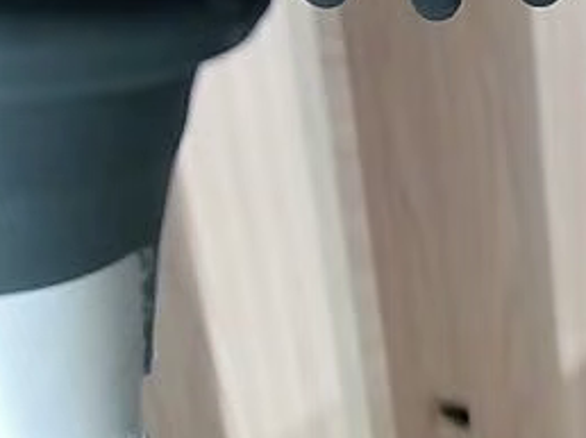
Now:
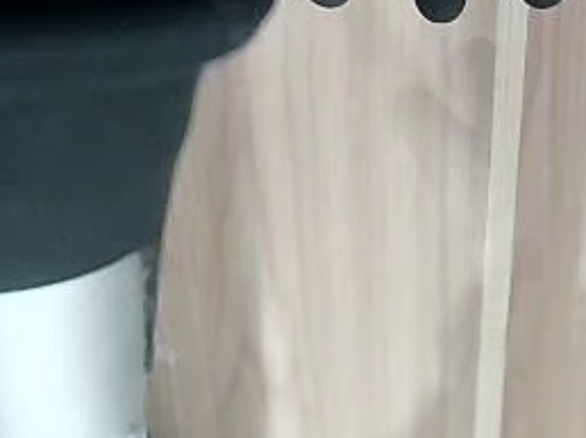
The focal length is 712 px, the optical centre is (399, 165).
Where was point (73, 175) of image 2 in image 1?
on the gripper
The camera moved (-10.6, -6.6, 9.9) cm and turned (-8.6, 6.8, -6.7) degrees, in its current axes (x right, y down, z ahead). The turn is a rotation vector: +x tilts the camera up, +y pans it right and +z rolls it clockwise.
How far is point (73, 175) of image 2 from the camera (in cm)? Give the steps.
Same point in image 1: it moves with the camera, so can't triangulate
Estimated depth ≈ 5.7 cm
